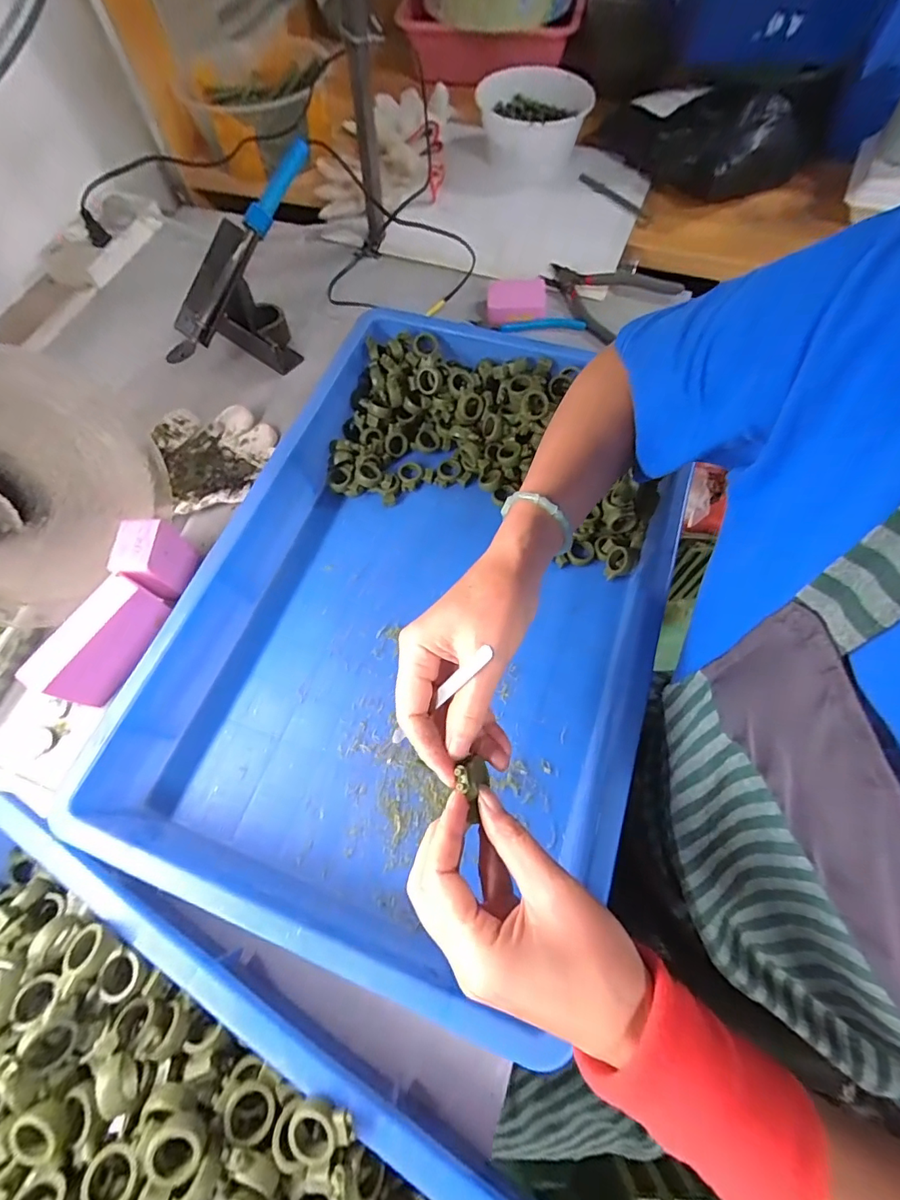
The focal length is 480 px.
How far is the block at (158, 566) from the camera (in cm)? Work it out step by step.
Edges: (116, 535), (195, 573)
Real size ≈ 8.5 cm
Apparent size = sqrt((195 - 116)^2 + (573 - 535)^2) = 88 px
Depth = focal length * real size / apparent size = 480 * 8.5 / 88 = 46.4 cm
